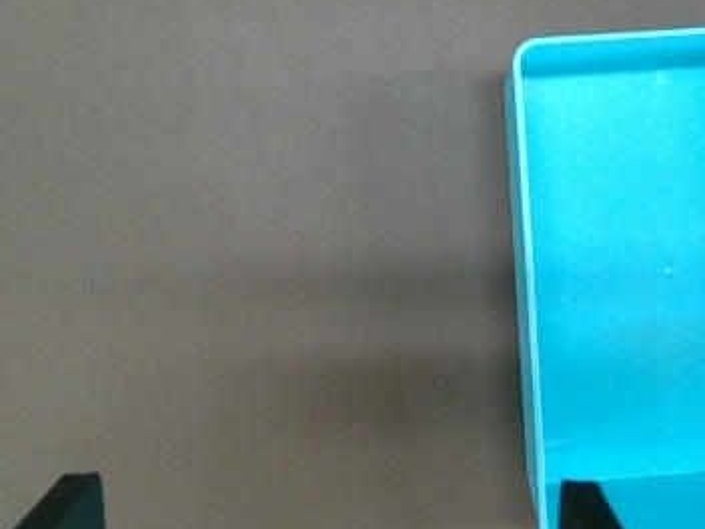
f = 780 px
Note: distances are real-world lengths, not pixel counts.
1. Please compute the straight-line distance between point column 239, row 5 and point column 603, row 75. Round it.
about 26 centimeters
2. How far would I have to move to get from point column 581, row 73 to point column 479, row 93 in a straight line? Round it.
about 7 centimeters
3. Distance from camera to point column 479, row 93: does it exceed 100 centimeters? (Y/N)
N
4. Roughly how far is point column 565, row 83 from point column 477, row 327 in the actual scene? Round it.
about 18 centimeters
